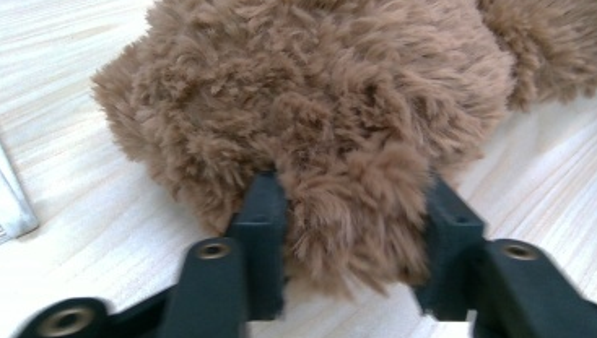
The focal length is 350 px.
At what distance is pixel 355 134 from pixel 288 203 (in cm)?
2.5

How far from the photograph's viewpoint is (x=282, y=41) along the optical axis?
0.10 m

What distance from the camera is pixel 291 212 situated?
0.09 meters

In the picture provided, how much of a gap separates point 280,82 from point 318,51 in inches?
0.54

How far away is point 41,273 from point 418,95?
165mm

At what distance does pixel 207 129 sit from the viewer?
105 millimetres

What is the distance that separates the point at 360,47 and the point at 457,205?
5.0 cm

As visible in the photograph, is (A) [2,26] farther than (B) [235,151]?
Yes

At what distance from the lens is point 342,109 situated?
94 mm

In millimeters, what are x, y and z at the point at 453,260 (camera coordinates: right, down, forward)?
(34, 20, 74)

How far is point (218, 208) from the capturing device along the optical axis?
0.11 m

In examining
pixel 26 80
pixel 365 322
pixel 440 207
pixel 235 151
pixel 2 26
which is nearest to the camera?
pixel 440 207

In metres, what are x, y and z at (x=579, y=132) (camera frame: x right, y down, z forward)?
(0.189, -0.025, 0.227)

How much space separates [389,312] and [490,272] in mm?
99

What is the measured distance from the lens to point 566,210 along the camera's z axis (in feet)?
0.63

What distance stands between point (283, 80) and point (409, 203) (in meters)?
0.05

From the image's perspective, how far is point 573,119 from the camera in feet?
0.77

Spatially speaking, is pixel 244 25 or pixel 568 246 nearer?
pixel 244 25

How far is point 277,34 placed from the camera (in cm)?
10.1

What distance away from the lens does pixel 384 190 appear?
0.284 ft

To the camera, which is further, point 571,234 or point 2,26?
point 2,26

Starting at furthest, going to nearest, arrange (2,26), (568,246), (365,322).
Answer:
(2,26)
(568,246)
(365,322)

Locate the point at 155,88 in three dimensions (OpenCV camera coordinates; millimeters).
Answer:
(-44, -25, 112)
